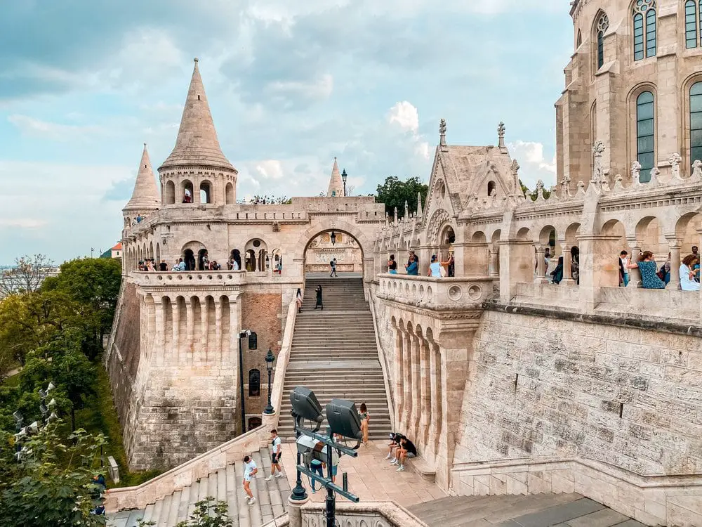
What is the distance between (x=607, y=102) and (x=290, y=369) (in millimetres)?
16194

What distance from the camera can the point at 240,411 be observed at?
26.9m

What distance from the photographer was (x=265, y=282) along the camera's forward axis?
97.9 feet

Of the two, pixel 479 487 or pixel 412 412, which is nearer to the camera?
pixel 479 487

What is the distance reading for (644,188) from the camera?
10.2m

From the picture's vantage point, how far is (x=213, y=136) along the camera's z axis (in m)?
32.1

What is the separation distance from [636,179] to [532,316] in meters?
3.86

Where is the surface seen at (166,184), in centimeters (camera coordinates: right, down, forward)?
(-1050, -450, 3119)

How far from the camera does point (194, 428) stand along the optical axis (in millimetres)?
25906

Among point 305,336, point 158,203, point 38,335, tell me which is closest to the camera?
point 305,336

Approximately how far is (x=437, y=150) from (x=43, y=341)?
35.5 m

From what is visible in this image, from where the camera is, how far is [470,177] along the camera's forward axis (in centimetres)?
1688

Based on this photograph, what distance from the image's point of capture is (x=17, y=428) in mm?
20406

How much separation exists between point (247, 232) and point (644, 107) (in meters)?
20.4

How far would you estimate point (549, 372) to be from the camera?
11.9 metres

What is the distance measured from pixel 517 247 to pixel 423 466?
23.3 feet

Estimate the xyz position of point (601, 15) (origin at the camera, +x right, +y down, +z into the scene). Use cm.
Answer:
(948, -938, 2069)

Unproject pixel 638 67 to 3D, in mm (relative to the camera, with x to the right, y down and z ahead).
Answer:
(10002, -6827, 19047)

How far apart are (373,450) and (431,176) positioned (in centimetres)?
973

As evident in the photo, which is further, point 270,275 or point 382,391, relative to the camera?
point 270,275

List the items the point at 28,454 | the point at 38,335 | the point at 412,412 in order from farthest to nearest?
the point at 38,335
the point at 412,412
the point at 28,454

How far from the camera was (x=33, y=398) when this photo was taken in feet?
88.9

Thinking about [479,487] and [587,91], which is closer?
[479,487]
